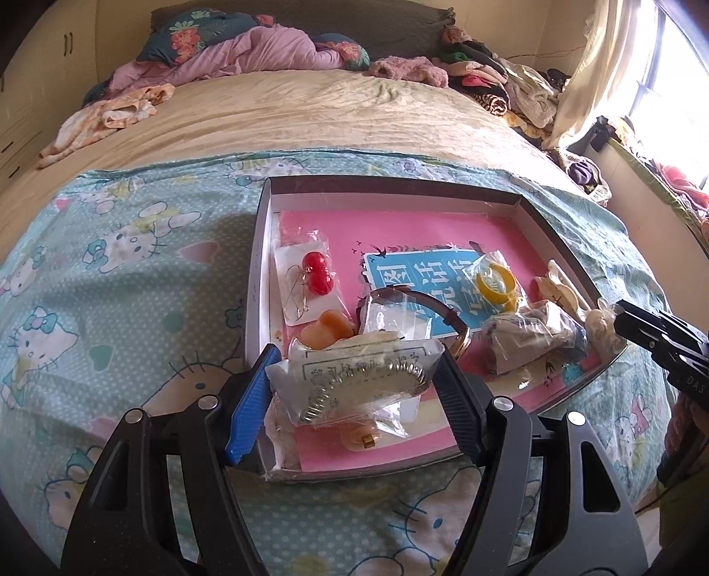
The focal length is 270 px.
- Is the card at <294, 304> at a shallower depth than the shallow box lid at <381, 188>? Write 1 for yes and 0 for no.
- 1
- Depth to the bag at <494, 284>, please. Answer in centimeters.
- About 20.1cm
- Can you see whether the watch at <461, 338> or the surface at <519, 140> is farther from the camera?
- The surface at <519, 140>
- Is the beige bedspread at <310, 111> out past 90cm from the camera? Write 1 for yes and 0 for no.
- 0
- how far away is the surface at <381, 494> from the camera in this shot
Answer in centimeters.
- About 11.1cm
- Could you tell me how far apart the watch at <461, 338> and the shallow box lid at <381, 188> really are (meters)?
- About 0.166m
